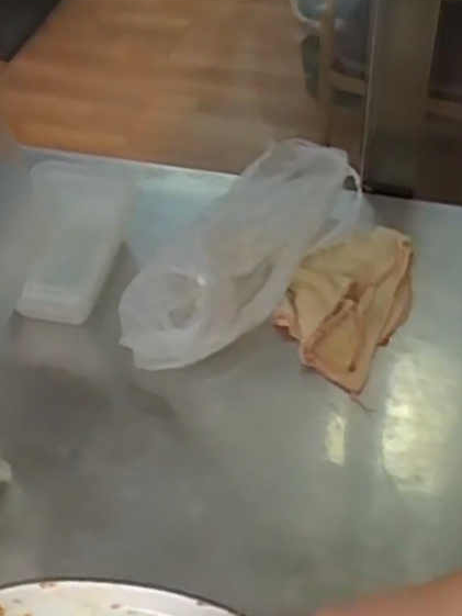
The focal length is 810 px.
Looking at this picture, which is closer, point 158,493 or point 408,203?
point 158,493

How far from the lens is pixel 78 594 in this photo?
61.4cm

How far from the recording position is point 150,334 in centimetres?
74.0

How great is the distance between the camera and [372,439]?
2.363 ft

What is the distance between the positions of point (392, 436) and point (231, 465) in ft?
0.47

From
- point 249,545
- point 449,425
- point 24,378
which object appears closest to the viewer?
point 249,545

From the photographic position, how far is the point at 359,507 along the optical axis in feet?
2.25

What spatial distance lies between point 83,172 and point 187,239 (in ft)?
0.58

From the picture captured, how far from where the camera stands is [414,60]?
52.81 inches

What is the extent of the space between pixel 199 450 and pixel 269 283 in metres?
0.18

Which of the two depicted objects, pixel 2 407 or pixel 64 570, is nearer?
pixel 64 570

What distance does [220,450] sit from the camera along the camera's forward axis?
0.72 m

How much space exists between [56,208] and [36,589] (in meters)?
0.39

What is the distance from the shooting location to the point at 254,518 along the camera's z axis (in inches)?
26.33

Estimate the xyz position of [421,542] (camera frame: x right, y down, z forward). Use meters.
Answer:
(0.155, 0.189, 0.668)

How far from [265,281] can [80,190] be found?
0.23 meters

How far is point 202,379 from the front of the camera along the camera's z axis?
781 mm

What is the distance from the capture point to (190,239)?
764 millimetres

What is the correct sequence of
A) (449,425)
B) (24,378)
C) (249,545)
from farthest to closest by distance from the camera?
(24,378)
(449,425)
(249,545)

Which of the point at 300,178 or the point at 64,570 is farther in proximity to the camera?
the point at 300,178

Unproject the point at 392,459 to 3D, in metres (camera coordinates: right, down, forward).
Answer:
(0.139, 0.130, 0.708)

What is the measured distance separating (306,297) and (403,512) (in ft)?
0.71

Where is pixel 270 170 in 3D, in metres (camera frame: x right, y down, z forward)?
(0.042, -0.145, 0.848)
